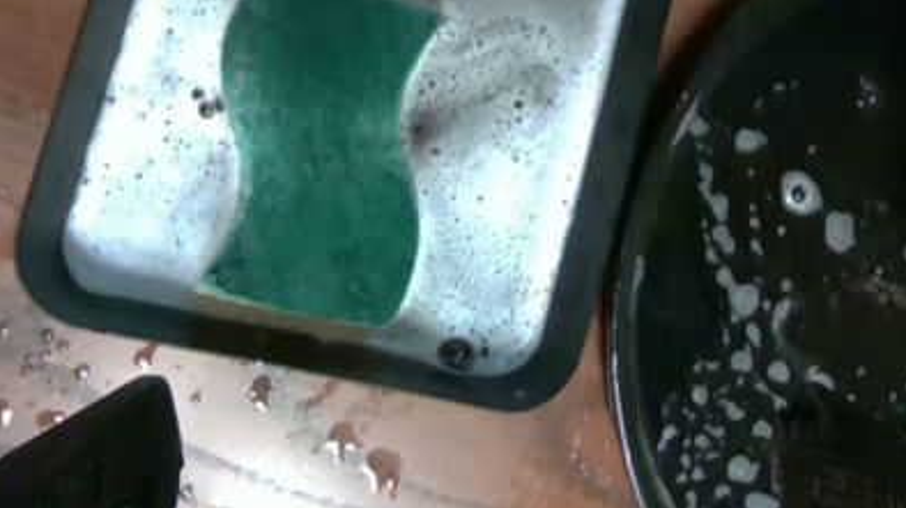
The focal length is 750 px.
Looking through the wrist camera, on which side of the gripper would you not find the green sponge: right or left?
Options: left | right

right

If the gripper's lateral error is its position minus the green sponge's, with rightward positive in the camera view, is that error positive or negative?
Options: negative | positive

positive

